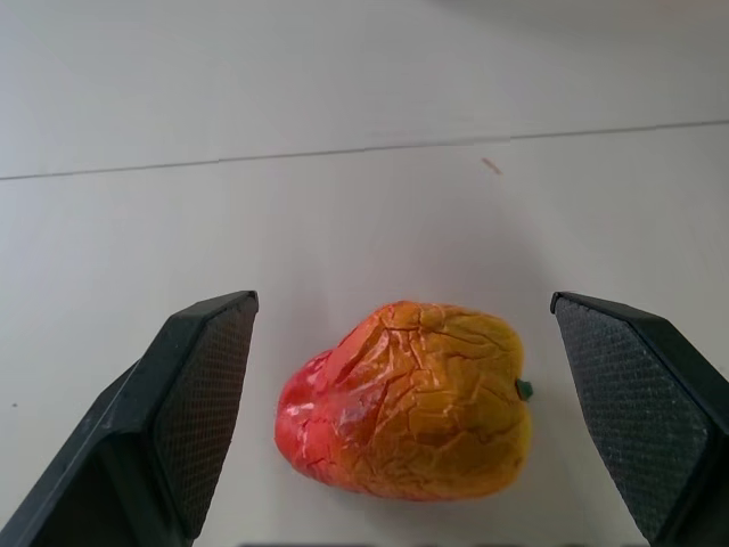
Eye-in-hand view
Looking through the camera, point 498,400 is about 0.101 m away.
Comparing point 513,406 and point 317,198, the more distant object is point 317,198.
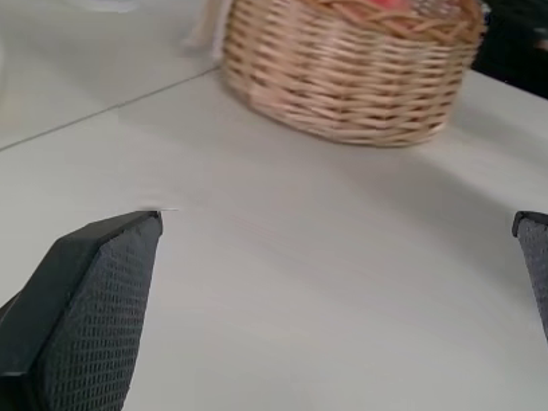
Looking through the camera, point 224,145 is about 0.334 m away.
Comparing point 359,109 and point 58,324, the more distant object is point 359,109.
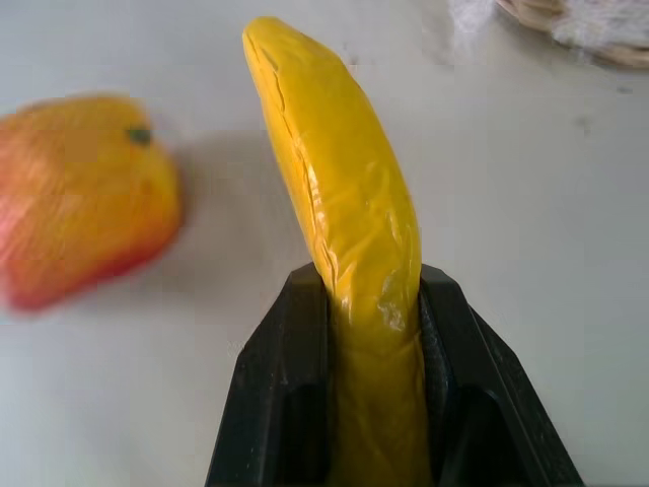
Looking through the camera, point 358,388 is about 0.066 m away.
Comparing point 11,180 and point 435,363, the more distant object is point 11,180.
